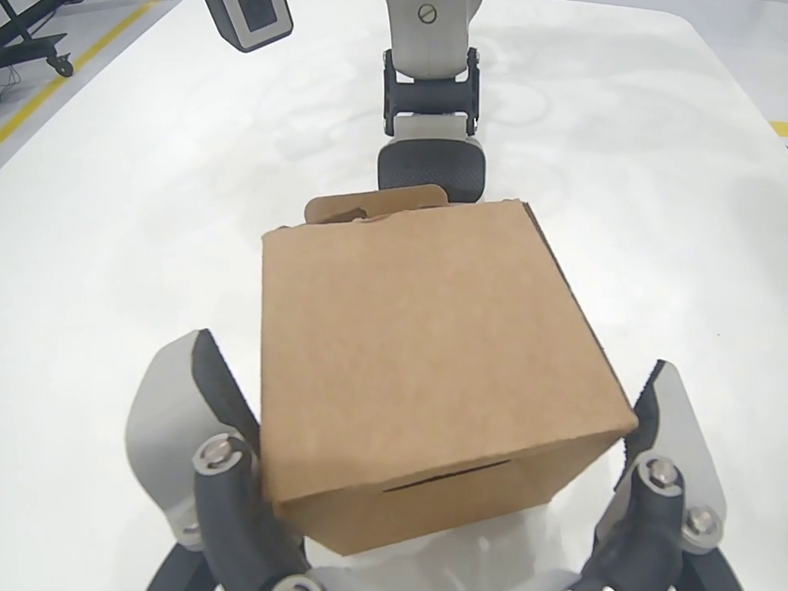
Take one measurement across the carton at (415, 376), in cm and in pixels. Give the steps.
Real size ≈ 8.0 cm
Edges: (261, 399), (602, 349)
Size in pixels = √((602 − 261)² + (399 − 349)²) = 345 px
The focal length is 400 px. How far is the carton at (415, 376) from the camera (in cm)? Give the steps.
Distance = focal length × real size ÷ size in pixels = 400 × 8.0 ÷ 345 = 9.3 cm
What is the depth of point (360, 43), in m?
0.368
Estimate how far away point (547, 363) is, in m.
0.091
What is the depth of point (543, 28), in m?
0.401
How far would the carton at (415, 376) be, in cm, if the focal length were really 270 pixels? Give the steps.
Distance = focal length × real size ÷ size in pixels = 270 × 8.0 ÷ 345 = 6.3 cm
